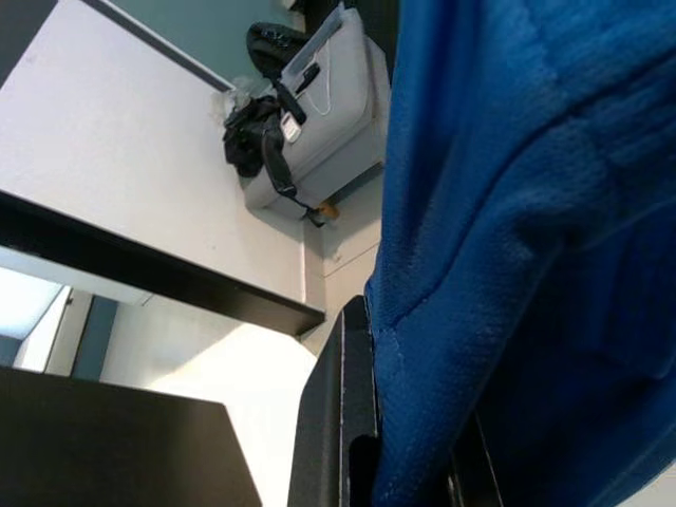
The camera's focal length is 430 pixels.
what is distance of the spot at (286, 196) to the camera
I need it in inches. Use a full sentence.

In camera coordinates, the spot at (286, 196) has a depth of 46 inches.

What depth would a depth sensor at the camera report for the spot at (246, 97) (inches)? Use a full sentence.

The estimated depth of the spot at (246, 97) from the camera is 47 inches.

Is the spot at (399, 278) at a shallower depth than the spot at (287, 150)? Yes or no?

Yes

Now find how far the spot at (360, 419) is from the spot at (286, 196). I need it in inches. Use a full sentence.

distance from the spot at (286, 196) to the spot at (360, 419) is roughly 45 inches

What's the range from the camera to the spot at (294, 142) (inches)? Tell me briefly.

The scene depth at the spot at (294, 142) is 44 inches.

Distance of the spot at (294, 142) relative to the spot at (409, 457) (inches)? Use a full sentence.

The direct distance between the spot at (409, 457) and the spot at (294, 142) works out to 44 inches.

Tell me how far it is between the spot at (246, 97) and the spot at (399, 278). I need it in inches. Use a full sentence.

distance from the spot at (246, 97) to the spot at (399, 278) is roughly 48 inches

